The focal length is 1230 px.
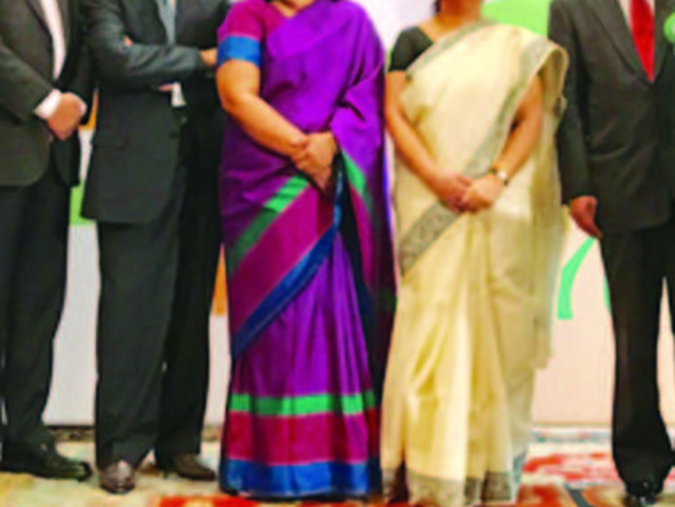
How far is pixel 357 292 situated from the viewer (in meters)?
3.19

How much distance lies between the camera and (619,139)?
10.3 feet

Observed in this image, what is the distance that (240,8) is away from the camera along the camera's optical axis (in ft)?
10.4

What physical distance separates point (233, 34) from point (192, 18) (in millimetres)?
306

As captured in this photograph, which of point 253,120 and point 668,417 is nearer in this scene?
point 253,120

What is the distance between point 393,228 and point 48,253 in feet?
3.30

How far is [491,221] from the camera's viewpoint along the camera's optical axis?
3.02 metres

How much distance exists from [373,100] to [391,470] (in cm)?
94

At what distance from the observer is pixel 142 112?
3270 millimetres

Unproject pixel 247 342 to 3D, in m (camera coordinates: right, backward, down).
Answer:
(-0.23, -3.14, 0.22)

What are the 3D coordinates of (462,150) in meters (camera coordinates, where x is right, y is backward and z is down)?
(0.31, -3.04, -0.26)

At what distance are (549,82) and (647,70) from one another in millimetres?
278

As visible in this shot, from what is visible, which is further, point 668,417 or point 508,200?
point 668,417

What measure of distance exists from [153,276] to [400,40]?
910mm

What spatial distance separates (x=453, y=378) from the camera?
2973mm

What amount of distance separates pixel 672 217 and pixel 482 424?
2.30ft

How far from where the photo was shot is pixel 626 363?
3.16 metres

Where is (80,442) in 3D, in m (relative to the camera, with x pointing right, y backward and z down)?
(-0.85, -4.14, 0.62)

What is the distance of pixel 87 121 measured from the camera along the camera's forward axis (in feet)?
11.7

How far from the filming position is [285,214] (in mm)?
3104
